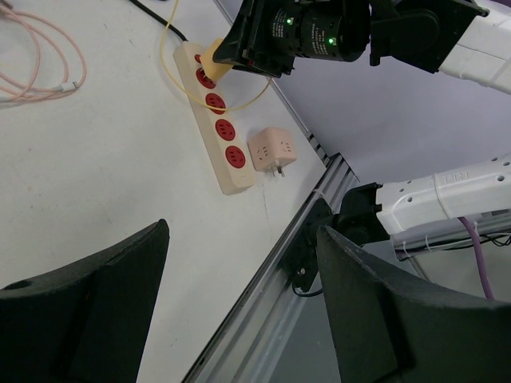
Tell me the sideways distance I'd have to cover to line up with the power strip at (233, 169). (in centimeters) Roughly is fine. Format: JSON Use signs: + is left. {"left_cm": 3}
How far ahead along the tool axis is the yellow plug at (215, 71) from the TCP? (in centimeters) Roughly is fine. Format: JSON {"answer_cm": 34}
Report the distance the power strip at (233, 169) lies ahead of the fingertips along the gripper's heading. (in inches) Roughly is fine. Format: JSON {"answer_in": 9}
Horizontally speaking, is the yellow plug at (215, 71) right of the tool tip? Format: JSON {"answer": false}
